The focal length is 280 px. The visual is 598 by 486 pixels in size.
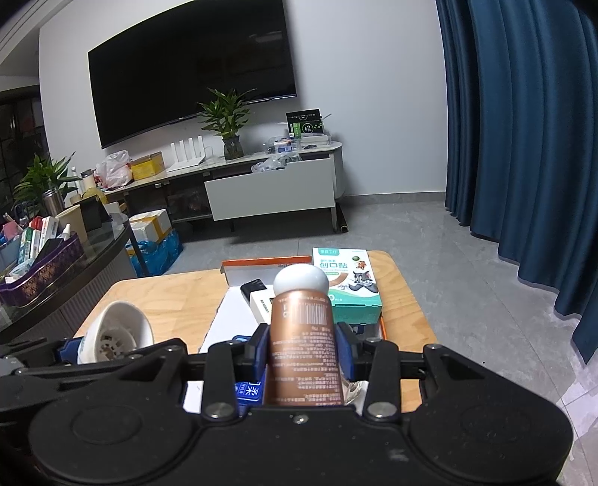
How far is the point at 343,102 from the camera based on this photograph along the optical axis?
141.7 cm

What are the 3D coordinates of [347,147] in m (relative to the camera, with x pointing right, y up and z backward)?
(0.279, 0.704, -1.576)

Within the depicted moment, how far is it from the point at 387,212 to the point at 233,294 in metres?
1.41

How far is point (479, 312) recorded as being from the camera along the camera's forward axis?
32.25 inches

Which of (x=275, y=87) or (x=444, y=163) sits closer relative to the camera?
(x=275, y=87)

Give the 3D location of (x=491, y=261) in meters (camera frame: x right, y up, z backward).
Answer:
(0.865, 0.009, -1.055)

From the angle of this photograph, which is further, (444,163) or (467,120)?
(444,163)

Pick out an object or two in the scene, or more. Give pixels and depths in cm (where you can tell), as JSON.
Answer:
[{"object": "dark glass table", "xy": [75, 269]}, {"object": "white round cap", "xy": [301, 280], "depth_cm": 14.1}]

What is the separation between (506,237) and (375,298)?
3.708 feet

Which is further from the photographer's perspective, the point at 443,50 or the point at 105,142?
the point at 105,142

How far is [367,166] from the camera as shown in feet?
5.36

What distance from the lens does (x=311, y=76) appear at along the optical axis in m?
1.34

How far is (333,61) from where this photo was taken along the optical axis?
1.28 m

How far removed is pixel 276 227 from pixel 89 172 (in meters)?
1.33

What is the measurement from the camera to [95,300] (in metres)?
0.56

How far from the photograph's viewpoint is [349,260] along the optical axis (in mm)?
331

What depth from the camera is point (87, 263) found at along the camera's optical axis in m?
0.50

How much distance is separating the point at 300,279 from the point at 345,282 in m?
0.17
